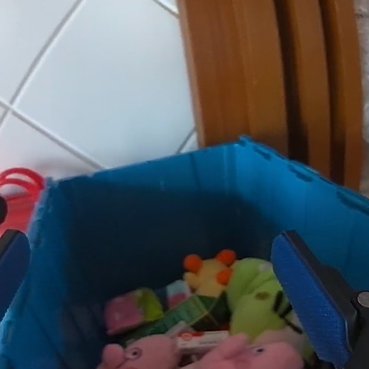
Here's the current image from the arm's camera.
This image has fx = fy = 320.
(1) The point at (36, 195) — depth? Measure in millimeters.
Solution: Approximately 625 mm
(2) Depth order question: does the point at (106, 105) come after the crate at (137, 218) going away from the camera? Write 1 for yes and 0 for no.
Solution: 1
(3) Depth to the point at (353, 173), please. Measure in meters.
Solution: Approximately 0.849 m
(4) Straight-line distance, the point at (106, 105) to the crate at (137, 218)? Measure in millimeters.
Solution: Approximately 292 mm
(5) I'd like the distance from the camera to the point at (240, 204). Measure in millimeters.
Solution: Approximately 656 mm
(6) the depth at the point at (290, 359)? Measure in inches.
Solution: Approximately 11.3 in
